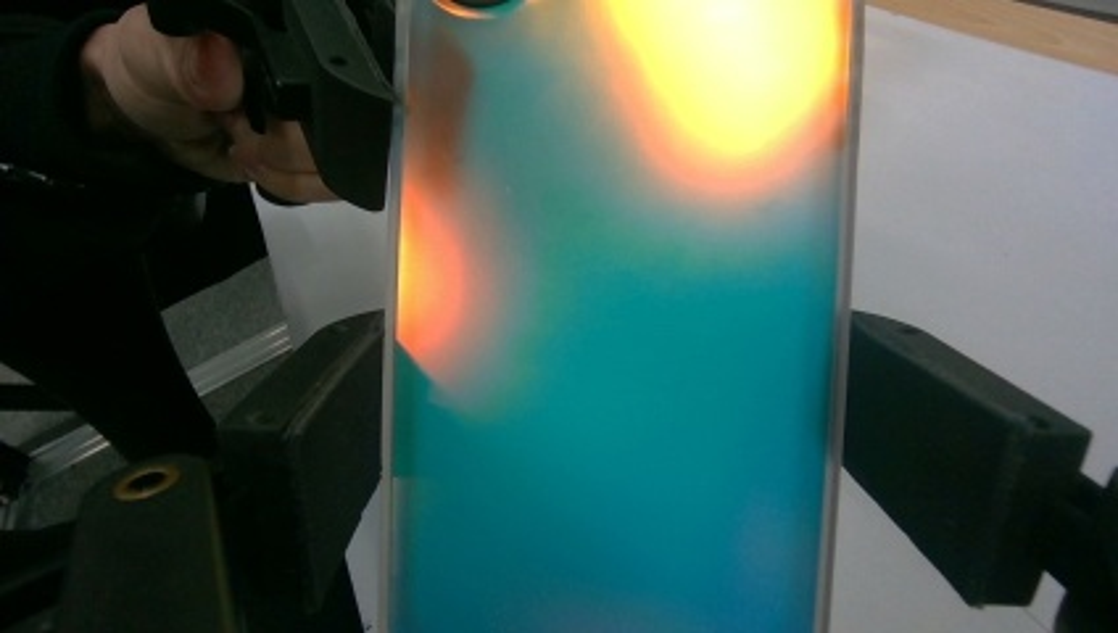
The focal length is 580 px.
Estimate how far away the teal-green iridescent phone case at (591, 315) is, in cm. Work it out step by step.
Actual size ≈ 6.7 cm
Endpoints: (391, 308), (844, 324)
Apparent size = √((844 − 391)² + (324 − 308)²) = 453 px
Depth = focal length × actual size ÷ apparent size = 580 × 6.7 ÷ 453 = 8.6 cm
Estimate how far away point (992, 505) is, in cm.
6.6
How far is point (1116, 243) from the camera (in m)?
0.27
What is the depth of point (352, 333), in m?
0.08
